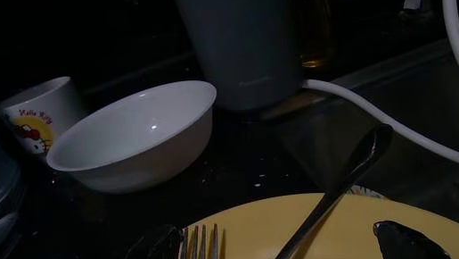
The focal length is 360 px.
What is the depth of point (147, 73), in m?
0.466
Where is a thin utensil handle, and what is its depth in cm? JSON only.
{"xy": [370, 149], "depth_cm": 21.3}
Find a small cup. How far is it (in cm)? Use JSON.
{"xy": [41, 112], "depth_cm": 36.1}
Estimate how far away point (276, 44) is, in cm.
35.4
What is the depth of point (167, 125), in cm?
35.3
